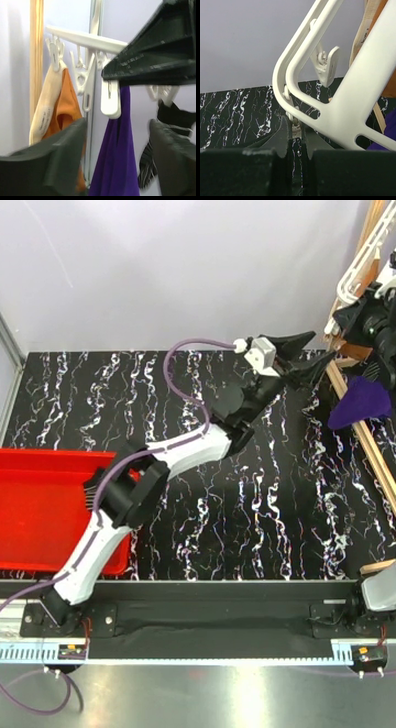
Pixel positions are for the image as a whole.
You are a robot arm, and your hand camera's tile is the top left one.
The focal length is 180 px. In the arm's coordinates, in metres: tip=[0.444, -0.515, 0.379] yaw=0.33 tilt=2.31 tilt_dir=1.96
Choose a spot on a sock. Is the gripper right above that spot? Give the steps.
Sock: pixel (174, 120)
Spot straight below the gripper: (118, 124)
Offset right in the image ≈ 0.068 m
Offset up in the image ≈ 0.061 m
Image right, in the arm's axes = (cos(yaw), sin(yaw)) = (cos(0.33), sin(0.33)) = (0.946, 0.324)
Image up, in the arm's axes = (-sin(yaw), cos(yaw)) = (-0.324, 0.946)
Move = offset right · image right + offset up · image up = 0.068 · (0.946, 0.324) + 0.061 · (-0.324, 0.946) = (0.045, 0.080) m
Goal = tip + move = (0.444, -0.515) + (0.045, 0.080) = (0.489, -0.435) m
Distance to move = √(0.045² + 0.080²) = 0.092 m
Lined up (within 0.02 m)? 0.092 ≥ 0.02, so no
